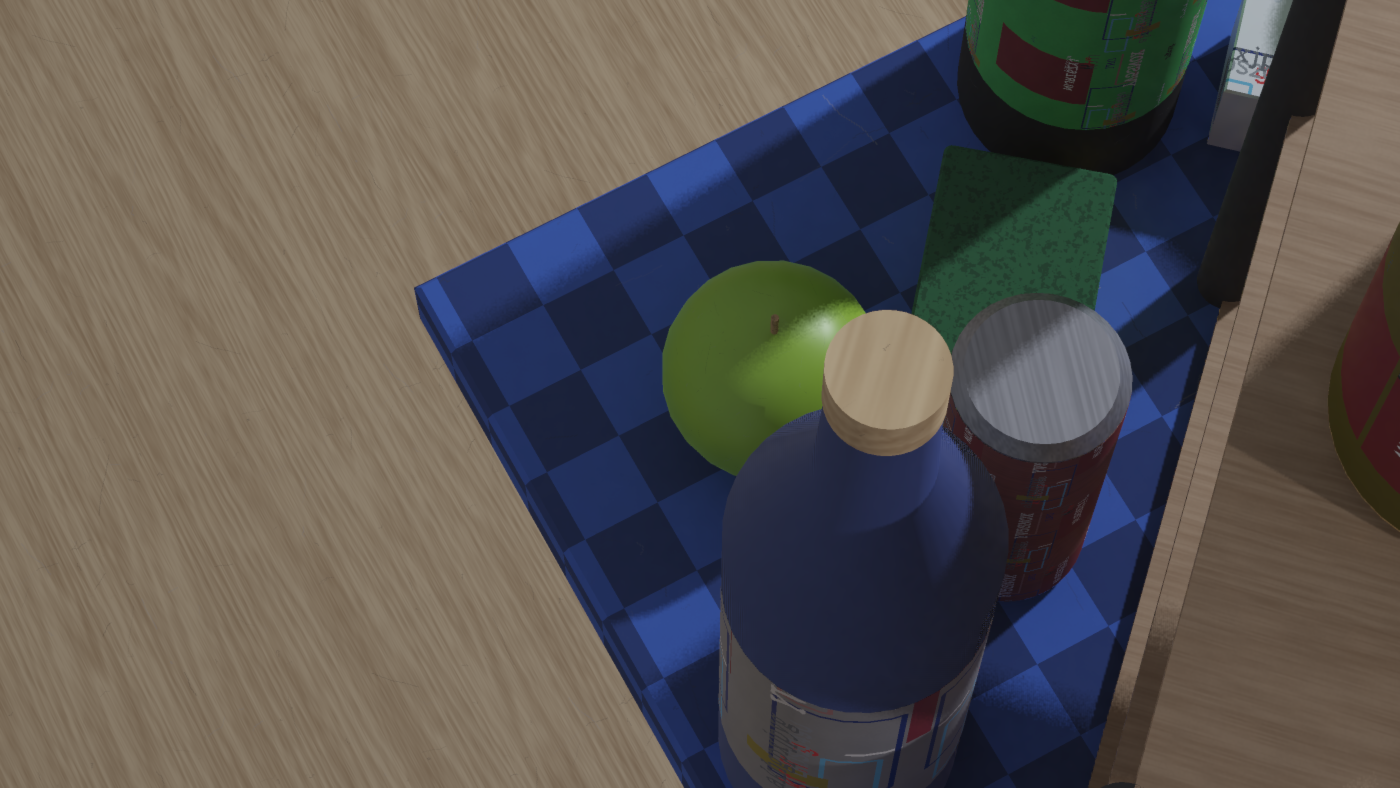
camera to point x=440, y=311 distance pls
(Unit: metres)
Answer:
1.080m
camera to the can @ x=1040, y=424 distance pls
(Unit: metres)
Answer:
0.921m
camera to point x=746, y=327 distance pls
(Unit: metres)
Answer:
1.008m
